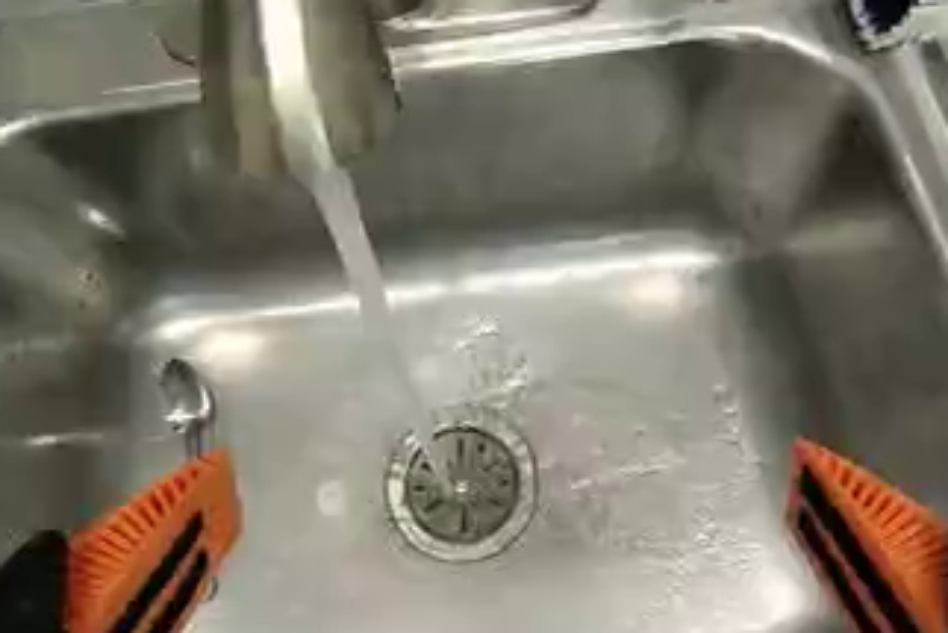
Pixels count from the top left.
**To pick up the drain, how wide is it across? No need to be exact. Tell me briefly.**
Somewhere near 11 cm.

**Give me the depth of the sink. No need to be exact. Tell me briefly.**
54 cm.

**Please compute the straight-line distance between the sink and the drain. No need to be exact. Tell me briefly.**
roughly 19 cm

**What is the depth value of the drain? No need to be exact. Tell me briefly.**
52 cm.

